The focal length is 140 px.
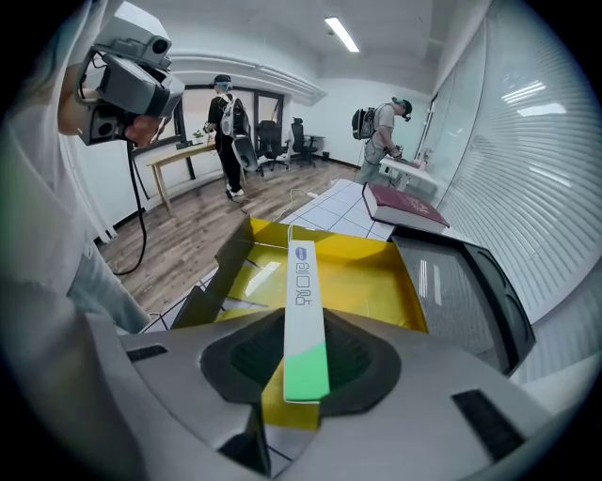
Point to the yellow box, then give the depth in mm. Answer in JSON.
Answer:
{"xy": [377, 282], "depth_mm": 184}

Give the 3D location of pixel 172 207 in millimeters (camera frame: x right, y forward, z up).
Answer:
(-1921, 1624, 482)

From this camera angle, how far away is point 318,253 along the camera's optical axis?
209 millimetres

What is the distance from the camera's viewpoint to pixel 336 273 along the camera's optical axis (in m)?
0.192

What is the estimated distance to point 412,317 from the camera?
0.137 meters

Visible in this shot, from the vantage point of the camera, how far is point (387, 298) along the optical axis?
16.5 cm

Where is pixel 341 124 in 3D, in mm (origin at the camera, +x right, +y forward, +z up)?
(1017, 3079, 3057)

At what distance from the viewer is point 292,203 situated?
6.280 ft

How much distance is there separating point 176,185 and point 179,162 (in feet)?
1.388

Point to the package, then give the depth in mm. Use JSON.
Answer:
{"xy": [304, 290], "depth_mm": 99}

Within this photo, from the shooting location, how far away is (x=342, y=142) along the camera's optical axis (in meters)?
3.362

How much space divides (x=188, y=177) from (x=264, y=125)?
1735mm

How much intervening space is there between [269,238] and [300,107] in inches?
184.33

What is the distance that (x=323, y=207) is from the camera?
330 millimetres

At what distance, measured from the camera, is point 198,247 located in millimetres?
1168

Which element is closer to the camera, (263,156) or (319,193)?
(319,193)

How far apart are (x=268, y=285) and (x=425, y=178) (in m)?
1.678

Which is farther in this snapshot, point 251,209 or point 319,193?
point 319,193

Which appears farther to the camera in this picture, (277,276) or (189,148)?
(189,148)
